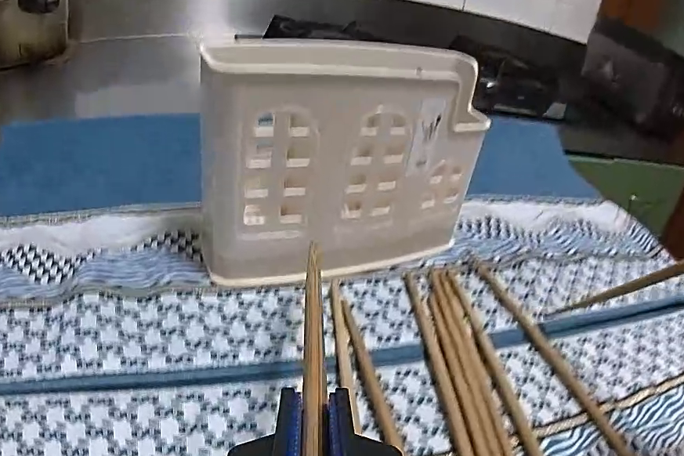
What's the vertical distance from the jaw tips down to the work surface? 10.2cm
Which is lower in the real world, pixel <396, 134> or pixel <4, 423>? pixel <4, 423>
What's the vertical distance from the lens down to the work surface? 21.4cm
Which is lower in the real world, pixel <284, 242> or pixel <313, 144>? pixel <284, 242>
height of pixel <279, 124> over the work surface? 10.9cm
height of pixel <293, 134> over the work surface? 10.3cm
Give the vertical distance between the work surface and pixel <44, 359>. 0.0cm
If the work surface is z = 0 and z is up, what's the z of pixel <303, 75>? 13.8cm
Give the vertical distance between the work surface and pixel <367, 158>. 8.6cm
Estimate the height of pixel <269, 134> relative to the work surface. 10.3cm
